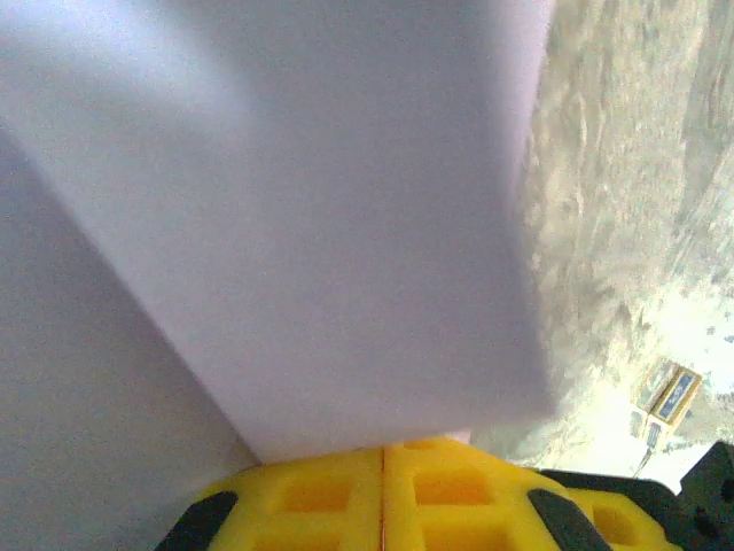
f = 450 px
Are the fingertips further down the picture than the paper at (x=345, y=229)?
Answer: Yes.
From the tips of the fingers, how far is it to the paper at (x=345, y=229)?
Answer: My estimate: 5.3 centimetres.
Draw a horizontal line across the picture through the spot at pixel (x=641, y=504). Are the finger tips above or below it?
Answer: The finger tips appear above the spot at pixel (x=641, y=504) in the picture.
